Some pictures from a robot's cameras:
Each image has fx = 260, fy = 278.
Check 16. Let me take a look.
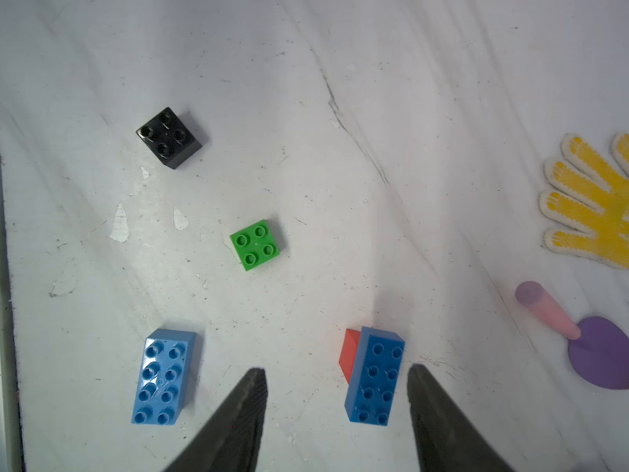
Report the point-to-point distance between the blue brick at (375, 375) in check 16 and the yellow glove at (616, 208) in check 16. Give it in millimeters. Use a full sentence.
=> As the crow flies, the blue brick at (375, 375) in check 16 to the yellow glove at (616, 208) in check 16 is 351 mm.
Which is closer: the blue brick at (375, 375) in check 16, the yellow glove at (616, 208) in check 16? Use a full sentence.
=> Of the two, the blue brick at (375, 375) in check 16 and the yellow glove at (616, 208) in check 16, the one nearest the camera is the blue brick.
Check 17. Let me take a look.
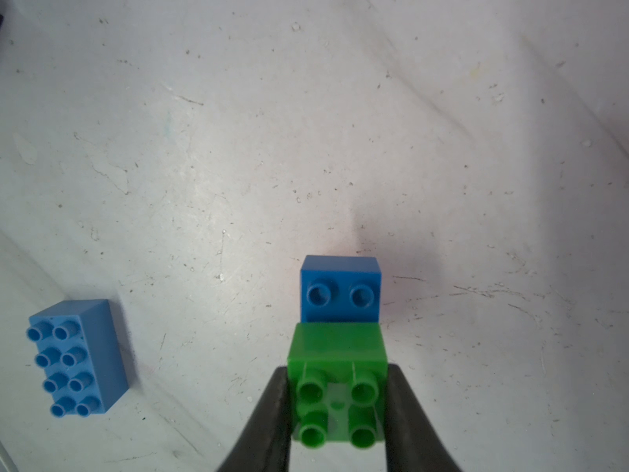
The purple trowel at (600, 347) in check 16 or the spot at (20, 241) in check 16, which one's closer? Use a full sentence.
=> In the comparison between the spot at (20, 241) in check 16 and the purple trowel at (600, 347) in check 16, the closer to the camera is the spot at (20, 241) in check 16.
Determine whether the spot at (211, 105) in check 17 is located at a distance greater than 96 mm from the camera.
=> Yes.
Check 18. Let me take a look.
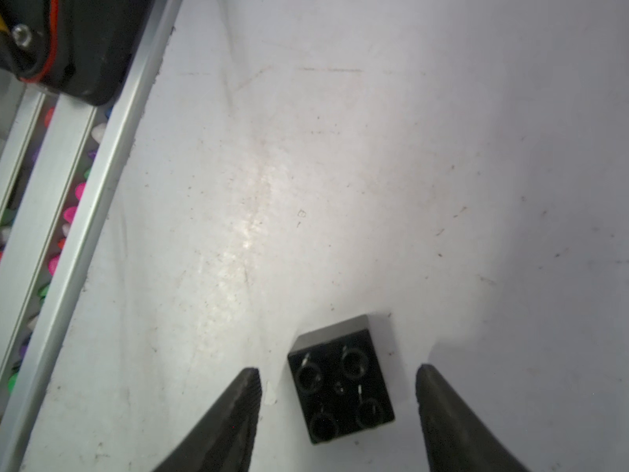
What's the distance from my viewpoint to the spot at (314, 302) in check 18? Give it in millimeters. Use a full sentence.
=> The estimated depth of the spot at (314, 302) in check 18 from the camera is 117 mm.
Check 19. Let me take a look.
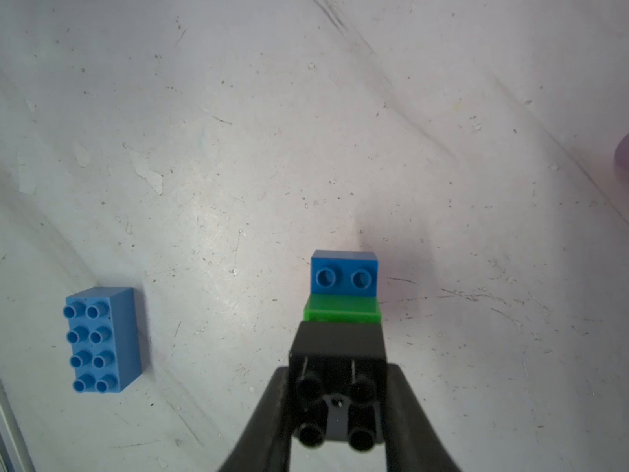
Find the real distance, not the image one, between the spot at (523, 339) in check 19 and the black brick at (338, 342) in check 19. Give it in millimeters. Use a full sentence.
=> The direct distance between the spot at (523, 339) in check 19 and the black brick at (338, 342) in check 19 works out to 160 mm.
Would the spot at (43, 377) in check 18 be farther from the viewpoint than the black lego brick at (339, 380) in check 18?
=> Yes.
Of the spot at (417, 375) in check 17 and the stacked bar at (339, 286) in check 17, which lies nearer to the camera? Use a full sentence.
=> Between the spot at (417, 375) in check 17 and the stacked bar at (339, 286) in check 17, the one that comes first in depth is the stacked bar at (339, 286) in check 17.
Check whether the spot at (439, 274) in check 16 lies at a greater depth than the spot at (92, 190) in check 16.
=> Yes.
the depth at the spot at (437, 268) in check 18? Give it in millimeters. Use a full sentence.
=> Relative to the camera, the spot at (437, 268) in check 18 sits at a depth of 109 mm.
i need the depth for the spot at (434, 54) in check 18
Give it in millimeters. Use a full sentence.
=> The image puts the spot at (434, 54) in check 18 at a depth of 110 mm.
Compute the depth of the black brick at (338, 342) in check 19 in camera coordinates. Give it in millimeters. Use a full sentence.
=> From where the picture was taken, the black brick at (338, 342) in check 19 is about 90 mm away.
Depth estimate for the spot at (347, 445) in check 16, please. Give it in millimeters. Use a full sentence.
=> Relative to the camera, the spot at (347, 445) in check 16 sits at a depth of 265 mm.
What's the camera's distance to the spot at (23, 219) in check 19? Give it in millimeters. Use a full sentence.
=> The image puts the spot at (23, 219) in check 19 at a depth of 209 mm.
